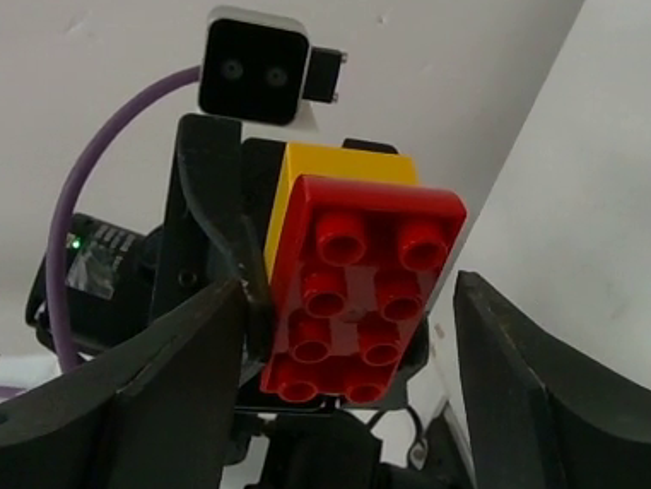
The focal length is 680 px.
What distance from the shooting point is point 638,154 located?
444 millimetres

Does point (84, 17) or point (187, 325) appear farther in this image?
point (84, 17)

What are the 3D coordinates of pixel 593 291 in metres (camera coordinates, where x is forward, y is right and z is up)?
(0.440, 0.179, -0.031)

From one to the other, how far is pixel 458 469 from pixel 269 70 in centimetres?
35.8

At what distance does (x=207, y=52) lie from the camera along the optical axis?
0.272 m

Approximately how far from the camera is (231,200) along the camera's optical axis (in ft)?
0.708

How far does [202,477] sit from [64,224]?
22.4 centimetres

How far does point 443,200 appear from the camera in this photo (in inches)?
5.19

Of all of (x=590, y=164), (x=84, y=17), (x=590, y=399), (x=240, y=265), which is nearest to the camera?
(x=590, y=399)

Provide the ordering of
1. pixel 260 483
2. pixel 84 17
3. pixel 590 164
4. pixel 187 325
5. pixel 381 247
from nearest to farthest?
pixel 187 325 < pixel 381 247 < pixel 260 483 < pixel 590 164 < pixel 84 17

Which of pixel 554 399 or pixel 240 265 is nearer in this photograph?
pixel 554 399

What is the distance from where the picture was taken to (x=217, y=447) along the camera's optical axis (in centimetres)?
12.0

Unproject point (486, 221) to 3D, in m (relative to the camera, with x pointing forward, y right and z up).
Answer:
(0.656, 0.158, 0.023)

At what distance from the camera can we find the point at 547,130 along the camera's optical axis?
0.595 metres

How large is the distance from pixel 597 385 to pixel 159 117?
0.666 m

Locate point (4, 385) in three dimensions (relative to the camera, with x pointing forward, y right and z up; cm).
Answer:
(43.4, -19.7, -8.6)

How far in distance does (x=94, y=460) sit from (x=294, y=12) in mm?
653

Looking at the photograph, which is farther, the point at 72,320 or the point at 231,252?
the point at 72,320

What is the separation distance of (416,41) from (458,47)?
0.046 m

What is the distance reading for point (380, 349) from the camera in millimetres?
155

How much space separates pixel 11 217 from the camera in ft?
2.381

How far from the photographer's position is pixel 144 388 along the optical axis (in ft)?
0.289

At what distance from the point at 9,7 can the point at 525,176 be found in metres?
0.518
